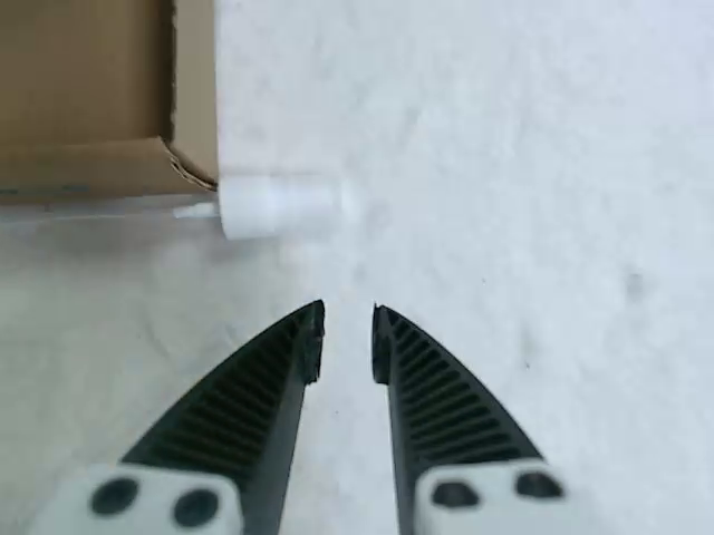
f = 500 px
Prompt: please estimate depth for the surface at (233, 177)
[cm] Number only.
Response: 19.1

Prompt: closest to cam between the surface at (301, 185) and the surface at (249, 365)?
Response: surface at (249, 365)

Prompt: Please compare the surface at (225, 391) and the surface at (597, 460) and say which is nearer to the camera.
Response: surface at (225, 391)

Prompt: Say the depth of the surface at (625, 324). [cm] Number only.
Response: 19.0

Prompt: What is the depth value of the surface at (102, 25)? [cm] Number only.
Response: 20.6

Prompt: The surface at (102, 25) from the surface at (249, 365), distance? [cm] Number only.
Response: 17.5

